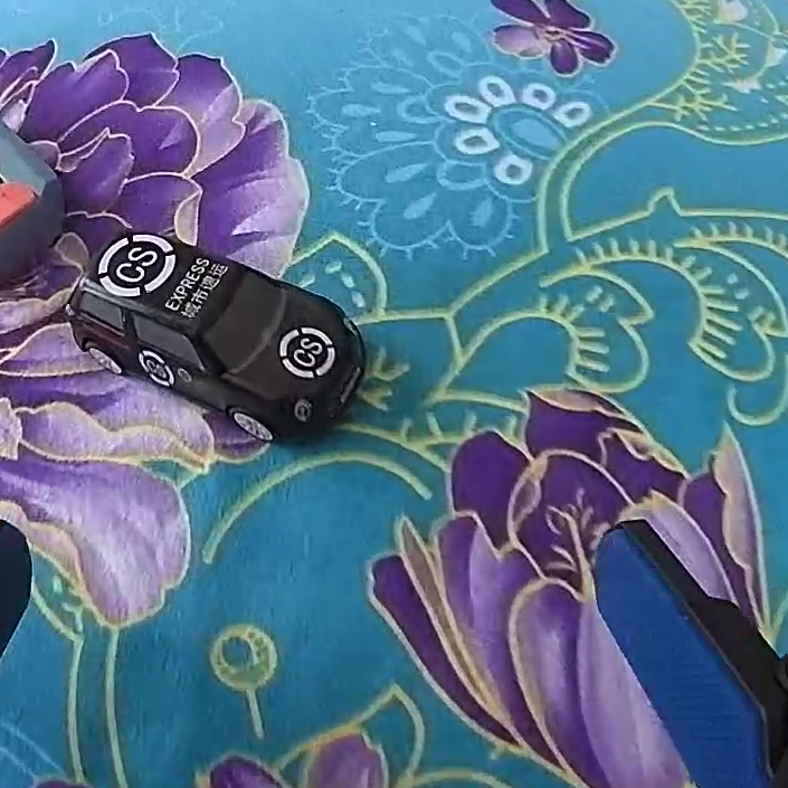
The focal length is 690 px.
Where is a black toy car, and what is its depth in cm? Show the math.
Location: (252, 347)
Edge pixels: (87, 273), (351, 396)
Apparent span = √((351 − 87)² + (396 − 273)²) = 291 px
Physical span ≈ 6.5 cm
Distance from the camera = focal length × physical span / apparent span = 690 × 6.5 / 291 = 15.4 cm
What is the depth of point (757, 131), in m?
0.184
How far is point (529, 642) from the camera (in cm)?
12.6
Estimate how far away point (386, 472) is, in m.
0.147
